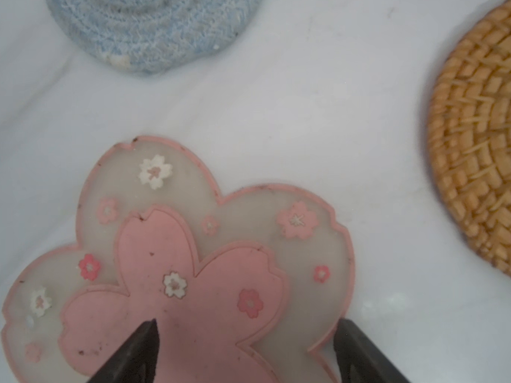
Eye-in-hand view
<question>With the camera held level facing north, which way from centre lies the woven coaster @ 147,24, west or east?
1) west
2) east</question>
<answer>1) west</answer>
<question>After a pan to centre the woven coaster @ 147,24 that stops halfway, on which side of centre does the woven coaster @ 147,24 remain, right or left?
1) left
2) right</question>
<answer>1) left</answer>
